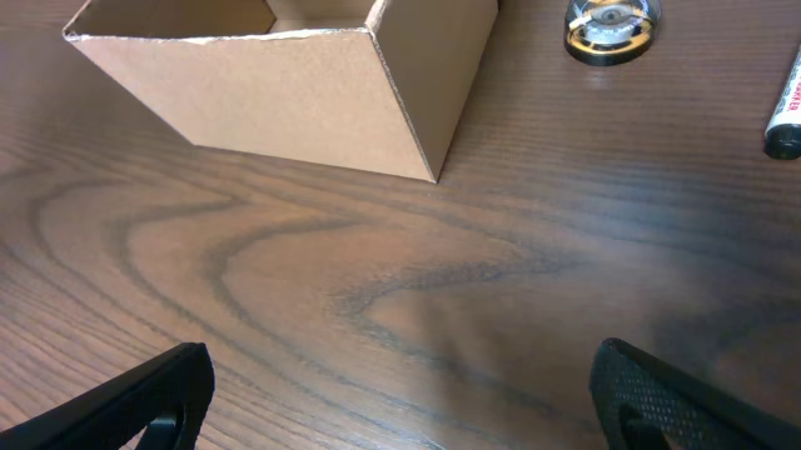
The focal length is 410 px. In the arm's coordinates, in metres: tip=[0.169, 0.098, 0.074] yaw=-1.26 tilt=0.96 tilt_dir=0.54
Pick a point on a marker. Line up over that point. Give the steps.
Marker: at (782, 135)
Spot straight below the gripper: (462, 403)
Gap right in the picture ≈ 0.142 m
Gap up in the picture ≈ 0.097 m
Picture right, in the arm's axes = (cos(yaw), sin(yaw)) = (cos(-1.26), sin(-1.26)) = (0.306, -0.952)
Picture up, in the arm's axes = (-sin(yaw), cos(yaw)) = (0.952, 0.306)
Move = gap right * picture right + gap up * picture up = 0.142 * (0.306, -0.952) + 0.097 * (0.952, 0.306) = (0.136, -0.106) m
Target = tip + move = (0.169, 0.098) + (0.136, -0.106) = (0.305, -0.008) m
Length of the move = sqrt(0.136^2 + (-0.106)^2) = 0.172 m
Lined up to begin with (within 0.02 m)? 0.172 >= 0.02, so no
